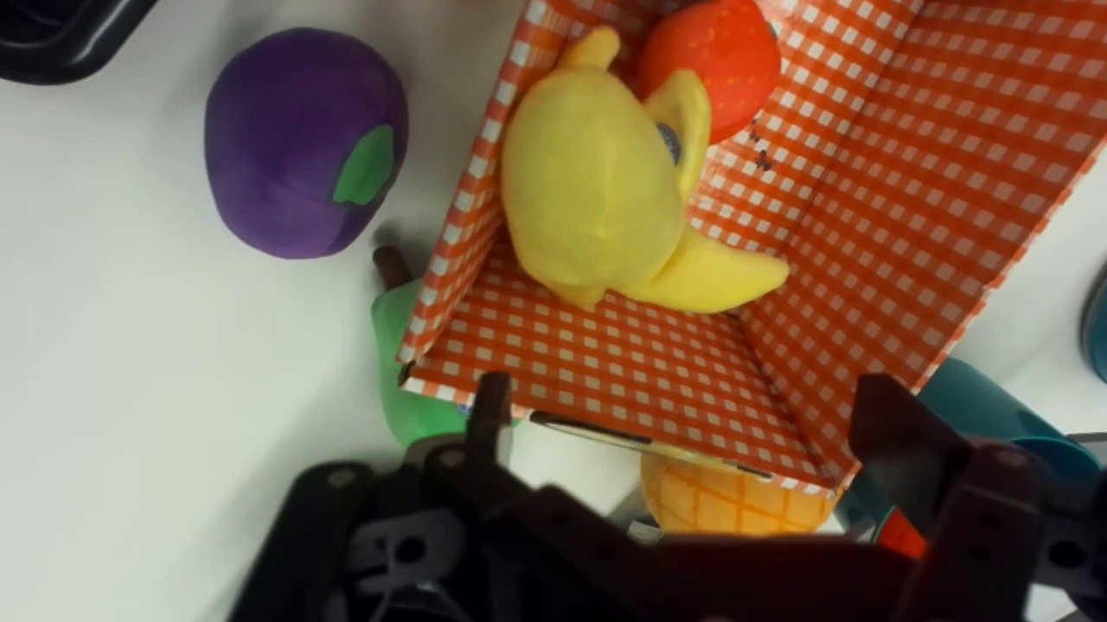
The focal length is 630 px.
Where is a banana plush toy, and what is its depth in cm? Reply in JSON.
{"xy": [720, 275], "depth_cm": 22.2}
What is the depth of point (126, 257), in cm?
27.5
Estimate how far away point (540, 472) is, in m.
0.360
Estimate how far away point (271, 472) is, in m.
0.340
